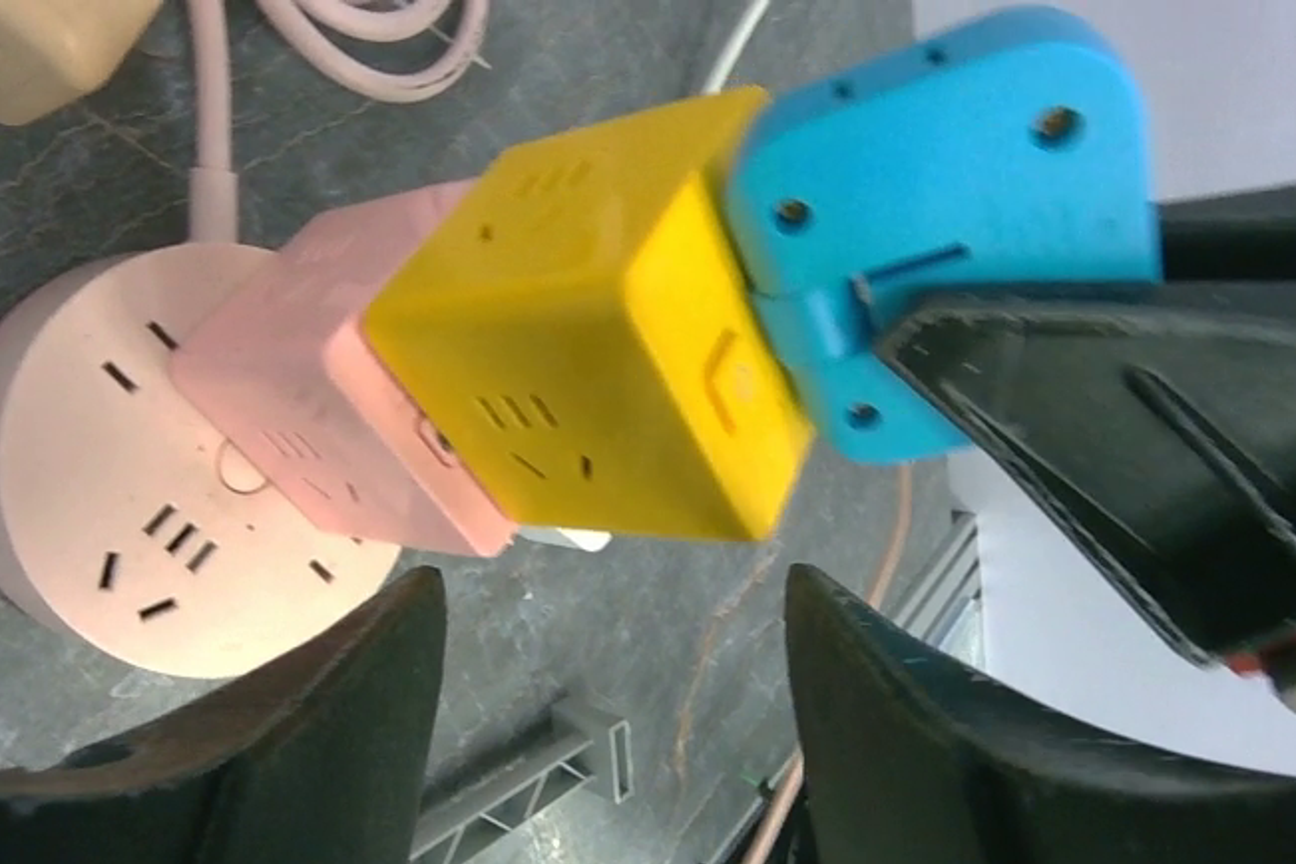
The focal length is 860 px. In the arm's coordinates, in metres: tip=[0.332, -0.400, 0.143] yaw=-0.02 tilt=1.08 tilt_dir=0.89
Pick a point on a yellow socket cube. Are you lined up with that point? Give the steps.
Yellow socket cube: at (558, 327)
Spot straight below the gripper: (409, 547)
Gap right in the picture ≈ -0.020 m (as if seen from straight overhead; perspective puts the point's pixel right of the landing spot)
Gap up in the picture ≈ 0.043 m
Picture right, in the arm's axes = (cos(yaw), sin(yaw)) = (cos(-0.02), sin(-0.02)) = (1.000, -0.020)
Picture up, in the arm's axes = (-sin(yaw), cos(yaw)) = (0.020, 1.000)
Move = gap right * picture right + gap up * picture up = -0.020 * (1.000, -0.020) + 0.043 * (0.020, 1.000) = (-0.019, 0.043) m
Goal = tip + move = (0.332, -0.400) + (-0.019, 0.043) = (0.313, -0.357) m
Length of the move = sqrt((-0.019)^2 + 0.043^2) = 0.047 m
Lined up (within 0.02 m)? 0.047 >= 0.02, so no
